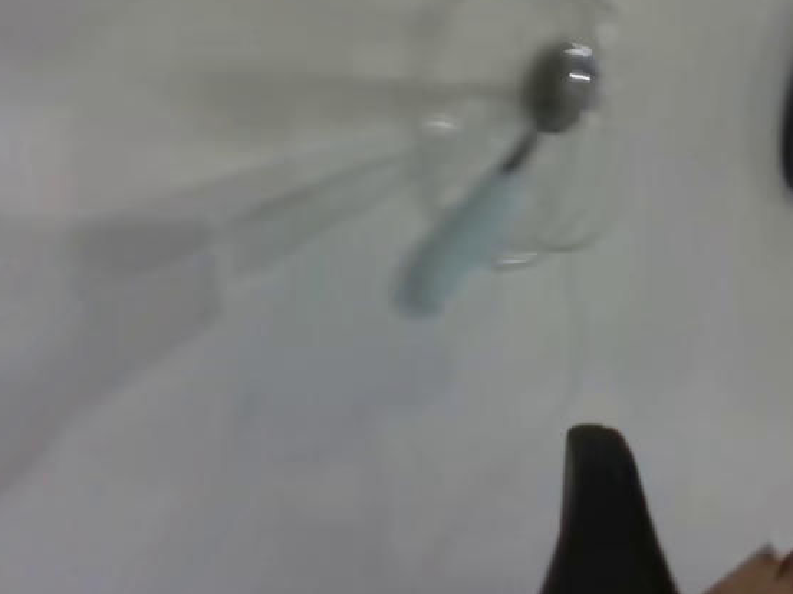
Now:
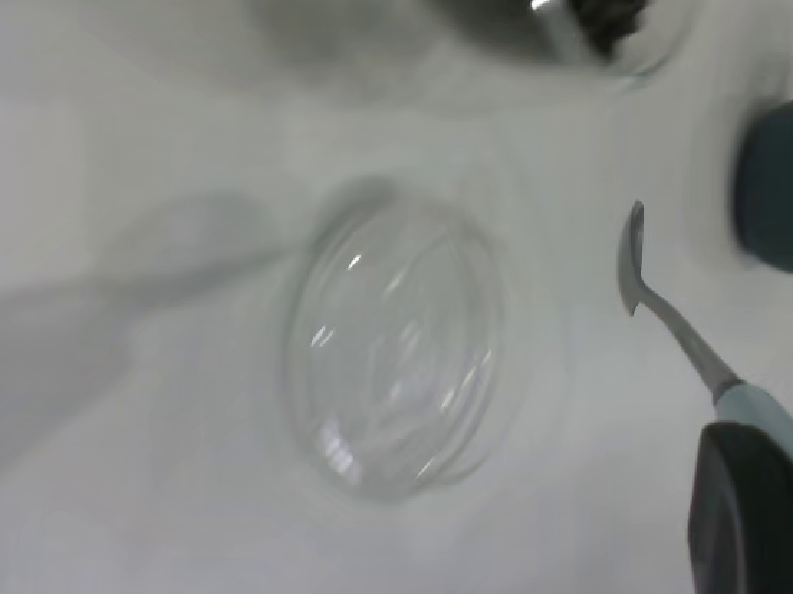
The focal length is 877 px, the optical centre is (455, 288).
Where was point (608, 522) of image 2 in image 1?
[639, 401]
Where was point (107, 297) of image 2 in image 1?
out of view
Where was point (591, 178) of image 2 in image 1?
[685, 33]
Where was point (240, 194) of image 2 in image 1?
out of view
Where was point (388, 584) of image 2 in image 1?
[447, 362]
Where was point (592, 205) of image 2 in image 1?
[681, 62]
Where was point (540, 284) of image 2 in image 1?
[626, 119]
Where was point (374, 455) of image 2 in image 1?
[458, 218]
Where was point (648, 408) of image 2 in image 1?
[691, 301]
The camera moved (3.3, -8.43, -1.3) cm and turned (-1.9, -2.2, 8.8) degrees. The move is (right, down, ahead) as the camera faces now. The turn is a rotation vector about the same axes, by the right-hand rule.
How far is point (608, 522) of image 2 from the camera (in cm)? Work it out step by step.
In image 1: (639, 401)
Lens distortion: small
With the camera's turn undone = (639, 401) rotated by (1.9, 2.2, -8.8) degrees = (687, 340)
Parallax in y = 340 - 522 = -182 px
Pixels from centre = 340 - 288 = 52 px
Depth = (focal length * move down - pixels from centre * move ahead) / parallax = (877 * (-8.43) - 52 * (-1.3)) / (-182) = (-7393.11 - (-67.6)) / (-182) = -7325.51 / (-182) = 40.3 cm
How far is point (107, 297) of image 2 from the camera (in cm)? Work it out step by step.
In image 1: out of view, so can't triangulate
Estimated depth ≈ 20.5 cm
